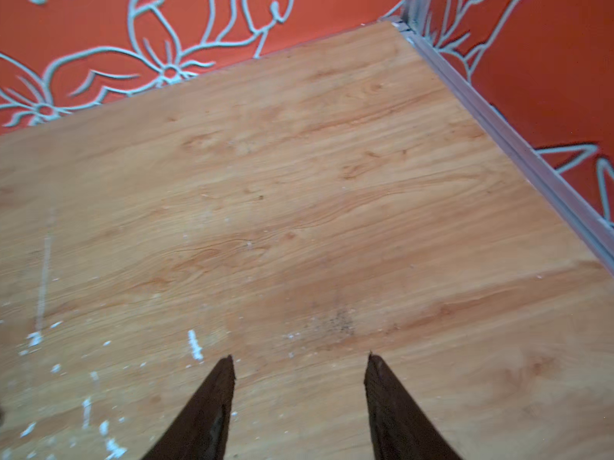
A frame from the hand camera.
When the spot at pixel (512, 334) and the spot at pixel (93, 261) are compared by camera distance, the farther is the spot at pixel (93, 261).
The z-distance from the camera to the spot at pixel (453, 147) is 31.1 centimetres.
Of the pair the spot at pixel (515, 189) and the spot at pixel (358, 311), the one farther out is the spot at pixel (515, 189).
Seen from the camera, the spot at pixel (525, 254) lies at a depth of 24.7 centimetres.
The spot at pixel (264, 234) sits 28.5 centimetres from the camera.
